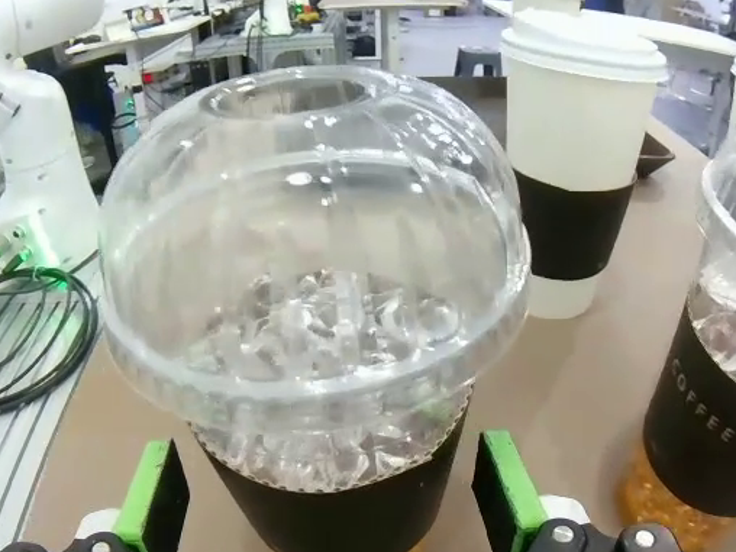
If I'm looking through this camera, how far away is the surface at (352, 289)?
8.3 cm or so.
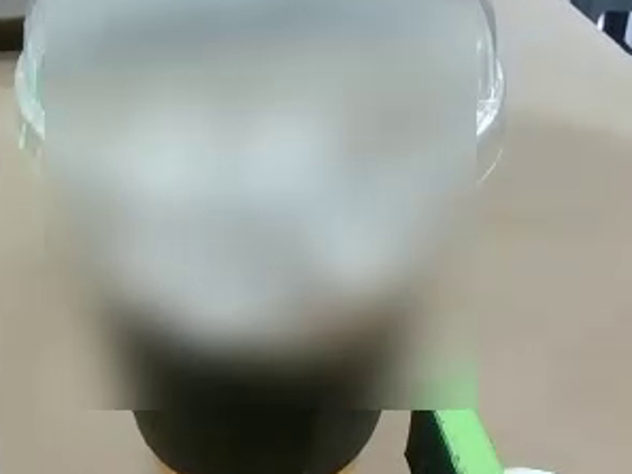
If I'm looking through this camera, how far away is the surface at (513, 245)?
33.2 cm or so.
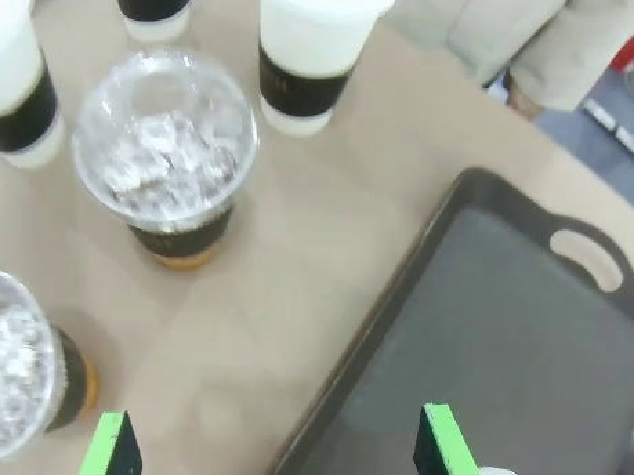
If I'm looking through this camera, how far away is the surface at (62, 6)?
42.8 cm or so.
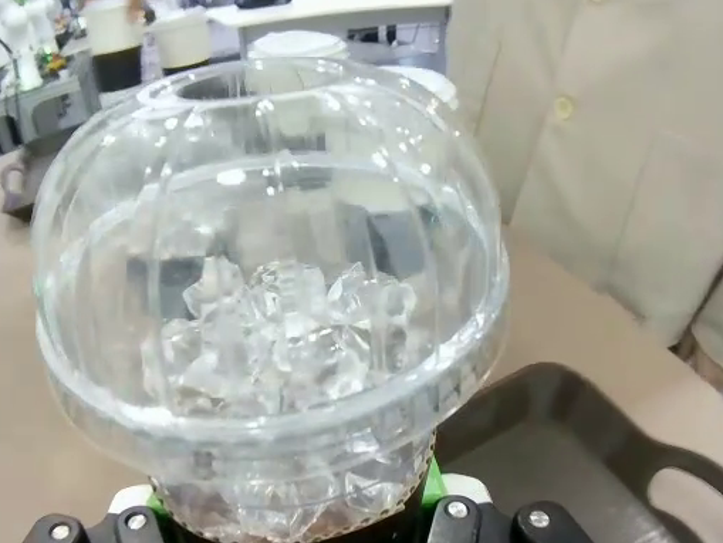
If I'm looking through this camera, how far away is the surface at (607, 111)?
38.7 cm or so.
